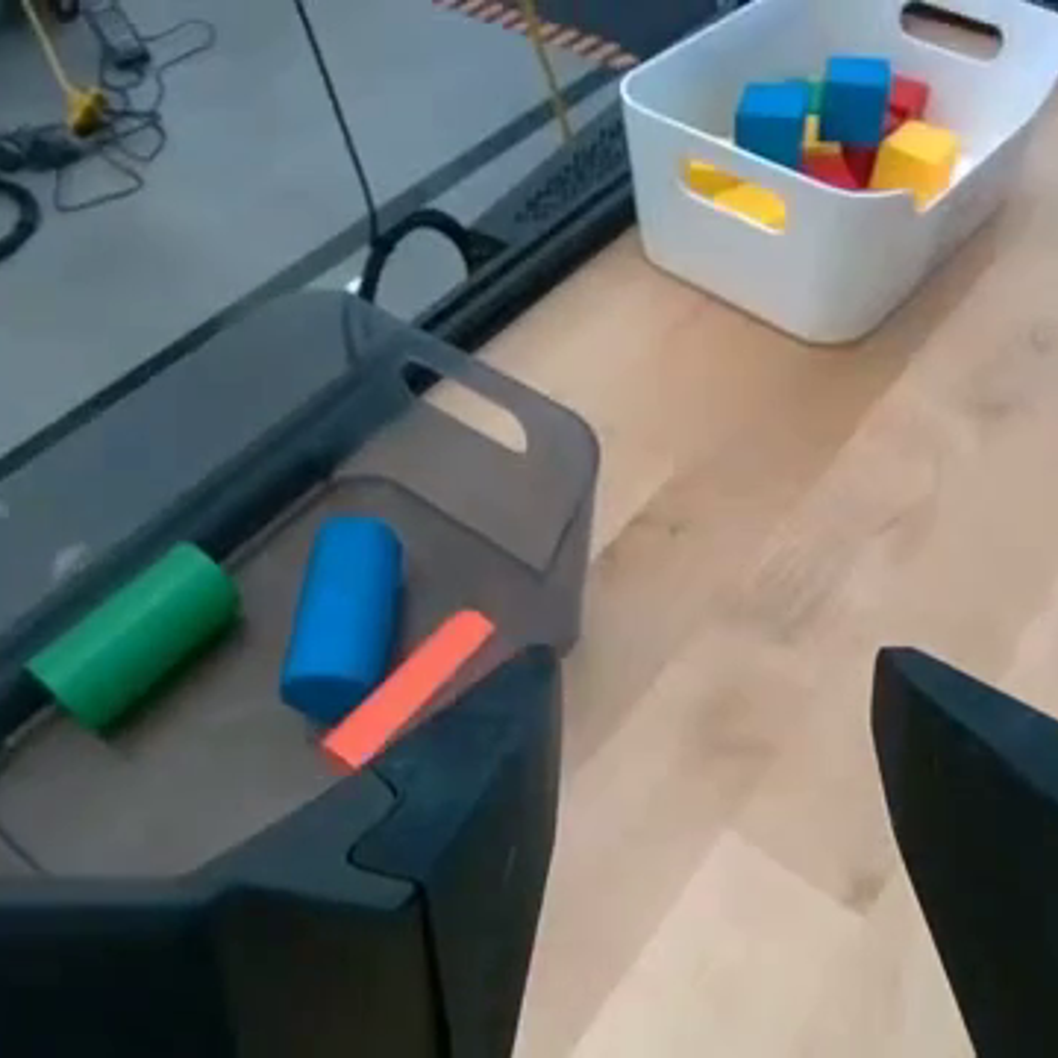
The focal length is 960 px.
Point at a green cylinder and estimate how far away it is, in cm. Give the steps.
Location: (133, 642)
Edges: (109, 601), (170, 672)
Span in pixels = √((170 − 109)² + (672 − 601)²) = 94 px
True span ≈ 2.9 cm
Distance from the camera = focal length × true span / span in pixels = 960 × 2.9 / 94 = 29.6 cm
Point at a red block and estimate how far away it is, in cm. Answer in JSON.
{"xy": [918, 98], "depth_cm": 49.1}
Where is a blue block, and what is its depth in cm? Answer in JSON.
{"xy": [859, 74], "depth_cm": 44.0}
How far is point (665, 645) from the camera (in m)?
0.33
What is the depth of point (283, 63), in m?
2.45
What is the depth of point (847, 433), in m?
0.39
